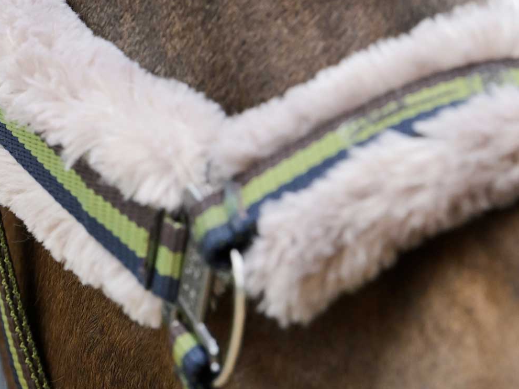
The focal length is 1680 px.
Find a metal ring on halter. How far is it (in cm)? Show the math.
Position in the image: (235, 321)
Edge pixels: (221, 388), (239, 252)
Size in the image = √((239 - 221)² + (388 - 252)²) = 137 px
Physical size ≈ 4.8 cm
Distance from the camera = focal length · physical size / size in the image = 1680 · 4.8 / 137 = 58.9 cm
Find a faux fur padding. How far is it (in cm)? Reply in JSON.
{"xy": [81, 88], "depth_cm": 65.0}
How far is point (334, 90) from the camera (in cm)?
58.1
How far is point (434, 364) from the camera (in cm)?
56.1
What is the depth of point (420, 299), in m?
0.572
